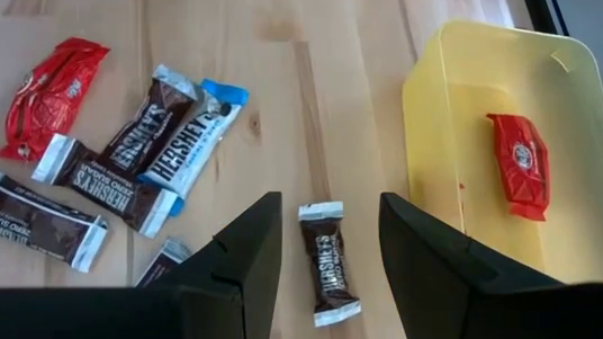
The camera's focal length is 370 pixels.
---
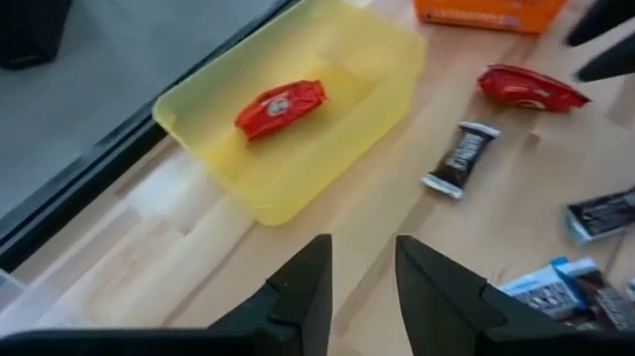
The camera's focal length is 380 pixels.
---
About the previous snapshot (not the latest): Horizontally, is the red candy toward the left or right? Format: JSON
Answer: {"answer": "right"}
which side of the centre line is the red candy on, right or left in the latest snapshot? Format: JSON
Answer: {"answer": "right"}
